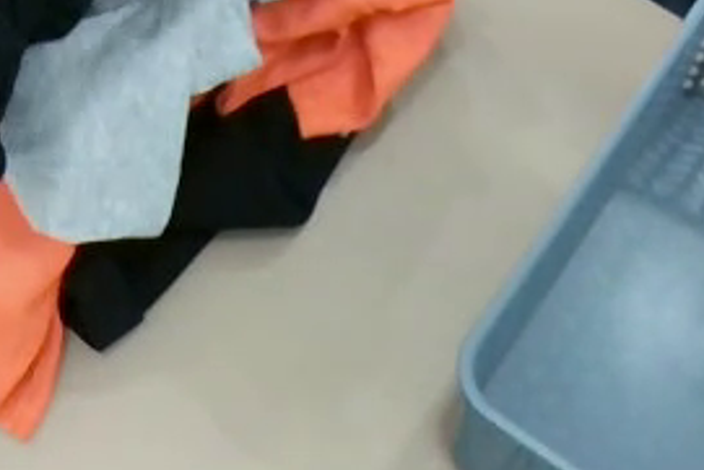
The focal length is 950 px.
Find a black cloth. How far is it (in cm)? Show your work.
Pixel: (253, 175)
Edge pixels: (97, 348), (292, 115)
Size in pixels = √((292 − 97)² + (348 − 115)²) = 304 px
Physical size ≈ 15.9 cm
Depth = focal length × physical size ÷ size in pixels = 950 × 15.9 ÷ 304 = 49.7 cm
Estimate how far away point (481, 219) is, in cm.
51.7
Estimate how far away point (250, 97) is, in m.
0.496
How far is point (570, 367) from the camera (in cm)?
48.3
